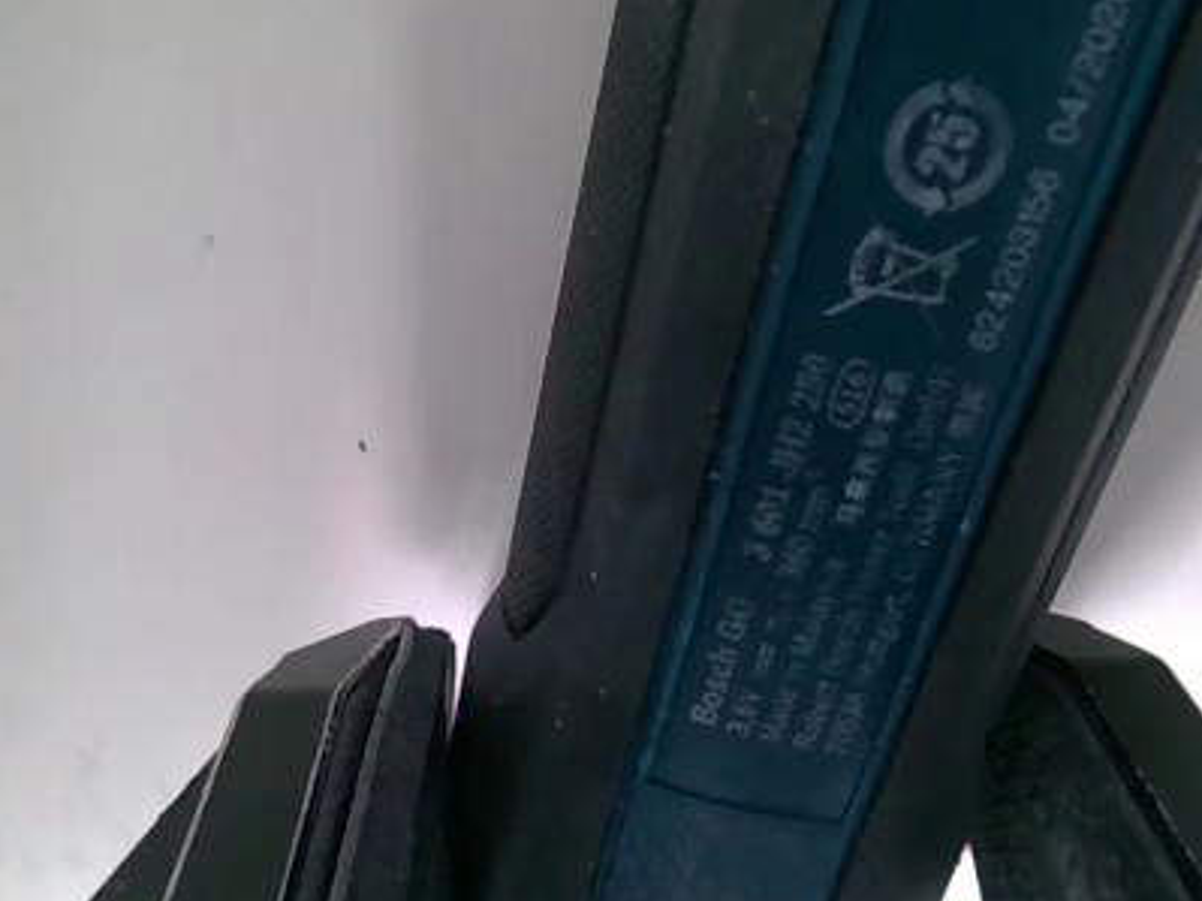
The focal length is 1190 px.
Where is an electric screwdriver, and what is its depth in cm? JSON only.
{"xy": [932, 113], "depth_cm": 5.6}
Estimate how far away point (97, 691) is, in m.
0.116
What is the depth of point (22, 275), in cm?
9.4
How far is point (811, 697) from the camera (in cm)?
6.8
